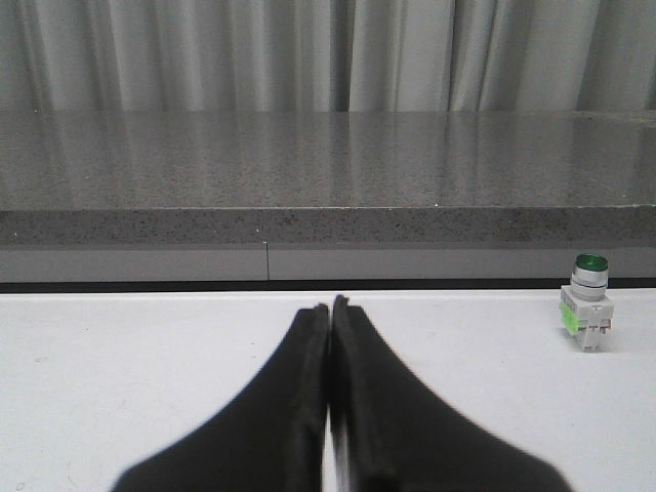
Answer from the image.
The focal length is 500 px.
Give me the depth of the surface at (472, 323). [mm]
482 millimetres

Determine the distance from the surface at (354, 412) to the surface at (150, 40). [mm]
1150 millimetres

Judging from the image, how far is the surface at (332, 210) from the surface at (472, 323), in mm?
173 millimetres

